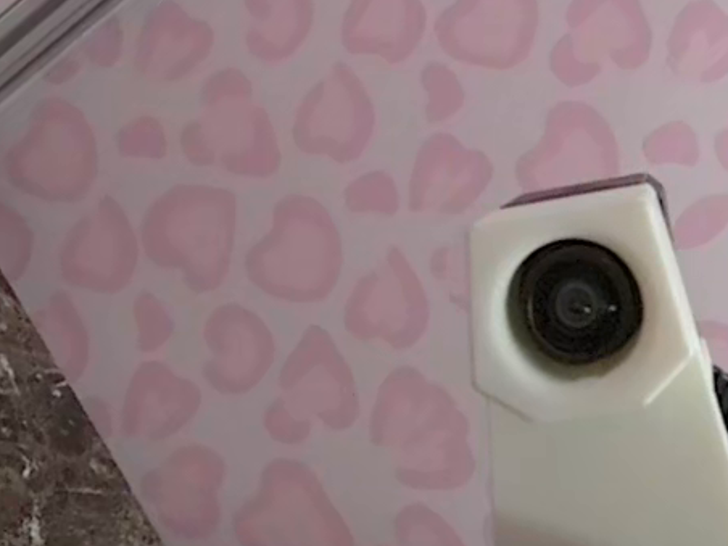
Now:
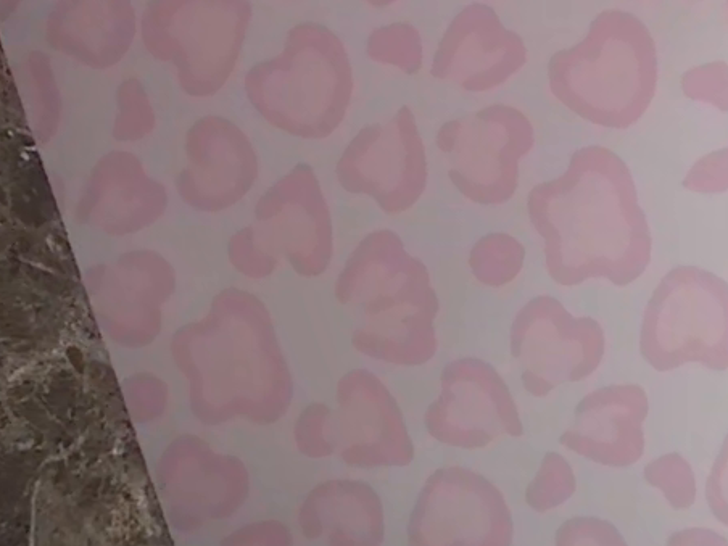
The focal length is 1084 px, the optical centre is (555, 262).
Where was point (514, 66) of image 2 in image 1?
[484, 181]
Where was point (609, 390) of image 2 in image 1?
hidden
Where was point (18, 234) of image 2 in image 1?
[61, 467]
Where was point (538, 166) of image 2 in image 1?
hidden
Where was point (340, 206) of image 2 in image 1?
[357, 356]
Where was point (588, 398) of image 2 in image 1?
hidden
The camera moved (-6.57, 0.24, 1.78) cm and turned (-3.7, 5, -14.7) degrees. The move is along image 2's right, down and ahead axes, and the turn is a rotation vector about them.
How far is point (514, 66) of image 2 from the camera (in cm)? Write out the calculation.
Same point in image 1: (484, 181)
Lens distortion: small, but non-square pixels can throw off triangulation
Depth ≈ 72.8 cm
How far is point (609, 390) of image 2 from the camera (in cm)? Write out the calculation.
Same point in image 1: hidden, so can't triangulate
Depth ≈ 73.9 cm
